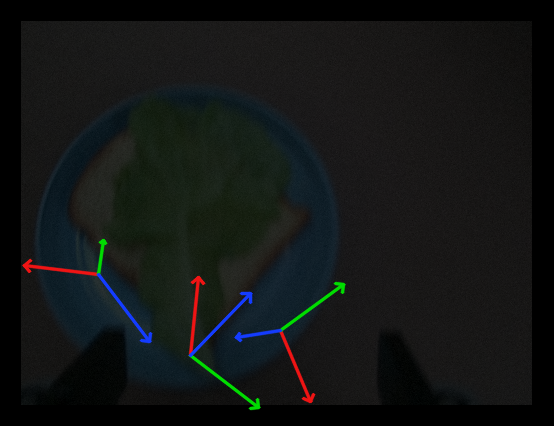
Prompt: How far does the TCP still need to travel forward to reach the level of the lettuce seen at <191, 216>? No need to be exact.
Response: About 4 inches.

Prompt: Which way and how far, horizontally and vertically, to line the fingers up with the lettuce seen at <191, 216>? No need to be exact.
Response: Left 2 inches / up 1 inch.

